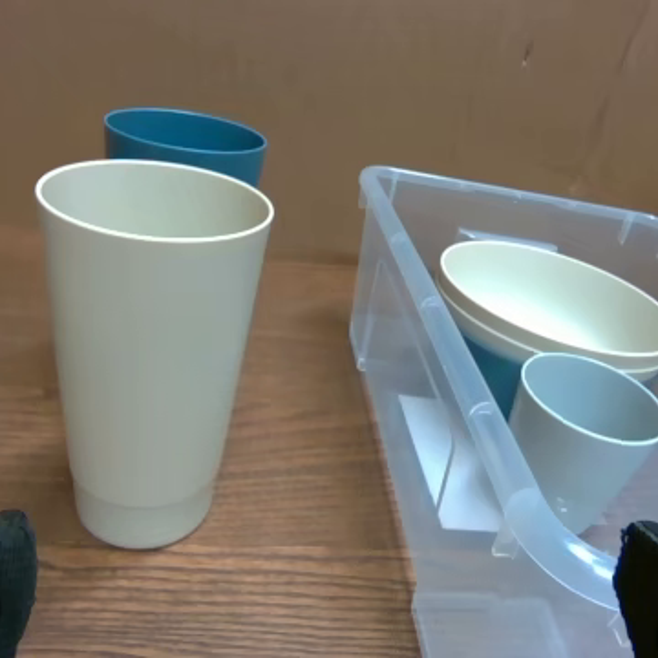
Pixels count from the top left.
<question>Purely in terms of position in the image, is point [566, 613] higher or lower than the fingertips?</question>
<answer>lower</answer>
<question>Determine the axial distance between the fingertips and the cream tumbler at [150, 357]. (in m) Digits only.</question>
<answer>0.124</answer>
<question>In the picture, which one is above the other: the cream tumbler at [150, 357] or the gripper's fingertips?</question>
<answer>the cream tumbler at [150, 357]</answer>
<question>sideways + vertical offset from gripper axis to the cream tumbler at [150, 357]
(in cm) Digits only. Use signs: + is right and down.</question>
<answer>(-6.7, 3.4)</answer>
